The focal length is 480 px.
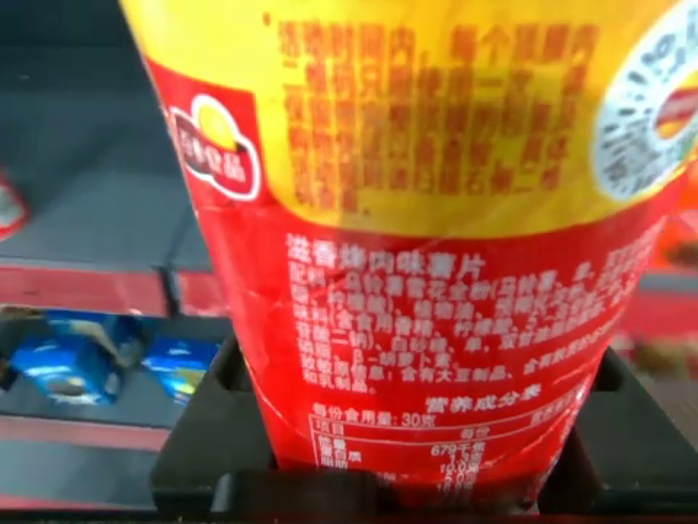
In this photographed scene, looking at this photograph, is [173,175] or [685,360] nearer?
[173,175]

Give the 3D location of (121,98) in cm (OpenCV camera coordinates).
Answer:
(-28.7, -20.7, 61.2)

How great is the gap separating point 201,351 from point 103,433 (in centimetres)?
25.5

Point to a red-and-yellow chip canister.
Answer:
(445, 219)

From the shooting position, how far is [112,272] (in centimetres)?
43.1

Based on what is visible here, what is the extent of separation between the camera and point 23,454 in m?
1.096

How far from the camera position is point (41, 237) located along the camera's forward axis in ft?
1.511

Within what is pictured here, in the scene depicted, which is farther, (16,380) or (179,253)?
(16,380)

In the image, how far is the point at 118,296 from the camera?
44.2 cm

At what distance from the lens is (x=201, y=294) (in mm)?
425

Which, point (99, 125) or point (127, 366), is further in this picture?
point (127, 366)

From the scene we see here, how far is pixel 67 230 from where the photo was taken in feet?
1.522

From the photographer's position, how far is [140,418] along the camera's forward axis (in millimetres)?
783

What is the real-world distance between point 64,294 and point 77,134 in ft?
0.733

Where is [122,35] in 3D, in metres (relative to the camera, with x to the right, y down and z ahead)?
(-0.276, -0.277, 0.590)

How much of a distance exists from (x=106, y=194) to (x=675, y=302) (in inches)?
20.97

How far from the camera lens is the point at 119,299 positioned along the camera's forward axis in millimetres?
444

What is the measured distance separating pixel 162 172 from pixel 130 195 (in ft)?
0.138
